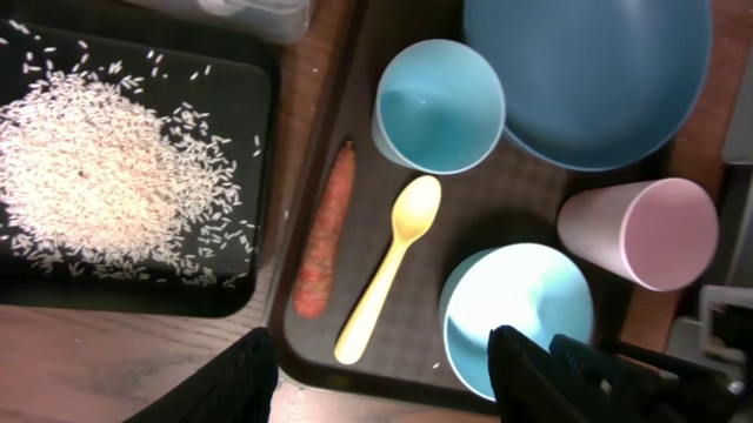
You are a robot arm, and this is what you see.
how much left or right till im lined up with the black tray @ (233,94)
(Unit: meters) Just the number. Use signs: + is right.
-0.106
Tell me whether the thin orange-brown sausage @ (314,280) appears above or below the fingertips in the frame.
above
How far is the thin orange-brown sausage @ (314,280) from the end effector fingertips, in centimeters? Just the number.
18.2
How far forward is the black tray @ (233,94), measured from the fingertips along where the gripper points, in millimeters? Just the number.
215
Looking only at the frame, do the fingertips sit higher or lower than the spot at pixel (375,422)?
higher
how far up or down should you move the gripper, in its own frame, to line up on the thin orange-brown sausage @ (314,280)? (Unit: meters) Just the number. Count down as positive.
0.090
